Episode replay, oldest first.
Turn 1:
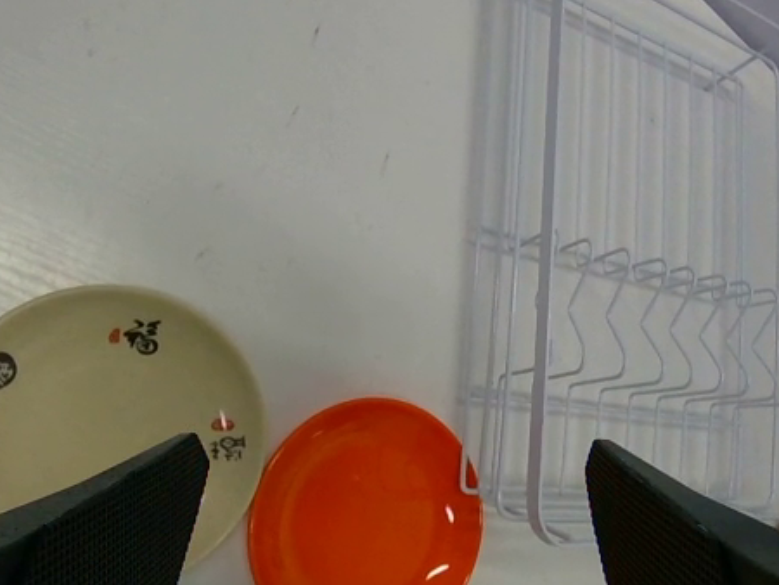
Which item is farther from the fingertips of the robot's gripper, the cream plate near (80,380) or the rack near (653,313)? The rack
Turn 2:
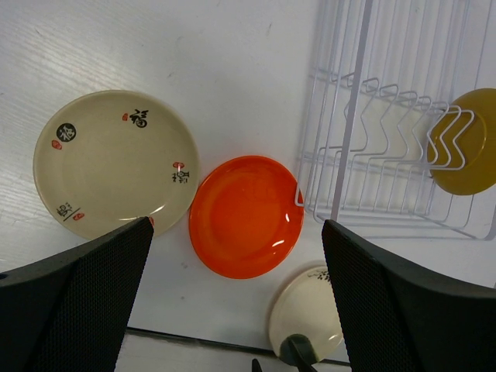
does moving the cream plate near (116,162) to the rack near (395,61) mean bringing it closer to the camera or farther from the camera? Farther
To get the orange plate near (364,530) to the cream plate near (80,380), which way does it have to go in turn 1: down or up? Up
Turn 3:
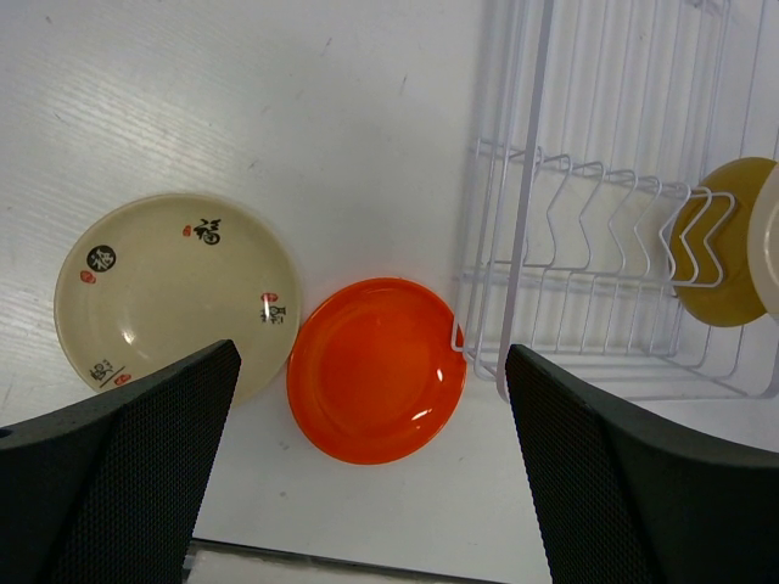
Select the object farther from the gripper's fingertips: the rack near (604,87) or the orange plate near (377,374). The rack
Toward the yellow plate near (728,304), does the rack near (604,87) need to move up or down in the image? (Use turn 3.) Down
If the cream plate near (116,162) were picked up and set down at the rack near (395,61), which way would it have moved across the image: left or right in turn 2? Right
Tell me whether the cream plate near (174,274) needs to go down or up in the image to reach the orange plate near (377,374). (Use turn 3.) Down
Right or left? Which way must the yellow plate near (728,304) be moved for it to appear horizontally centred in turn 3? Left
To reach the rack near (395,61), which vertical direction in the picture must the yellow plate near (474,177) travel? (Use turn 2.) Up
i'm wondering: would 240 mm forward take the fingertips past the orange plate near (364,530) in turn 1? Yes
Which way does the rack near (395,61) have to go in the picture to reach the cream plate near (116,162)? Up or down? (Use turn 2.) Down
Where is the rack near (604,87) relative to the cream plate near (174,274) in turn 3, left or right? Right
